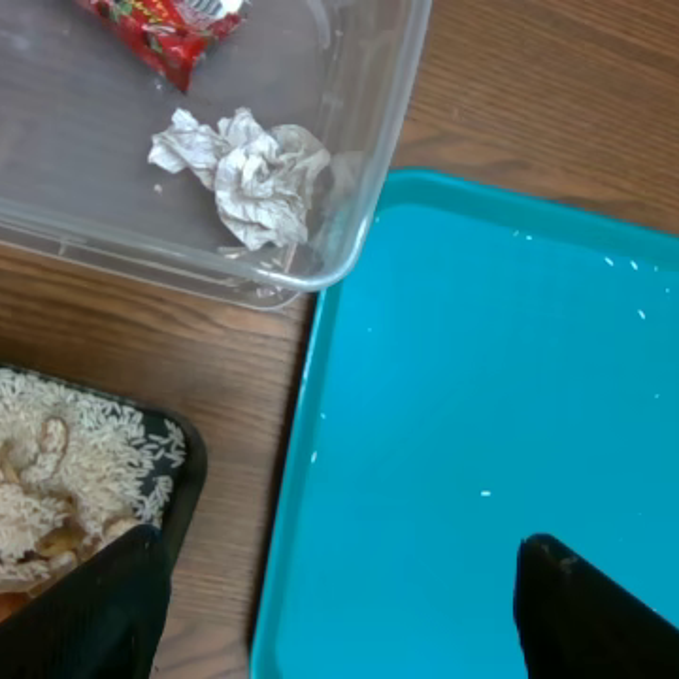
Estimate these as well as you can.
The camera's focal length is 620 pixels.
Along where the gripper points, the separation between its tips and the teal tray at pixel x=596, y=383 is 24 centimeters.
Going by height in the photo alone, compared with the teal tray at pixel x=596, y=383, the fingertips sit lower.
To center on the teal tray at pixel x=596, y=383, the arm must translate right.
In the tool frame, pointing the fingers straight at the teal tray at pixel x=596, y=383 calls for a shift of 15 centimeters to the right and 11 centimeters down.
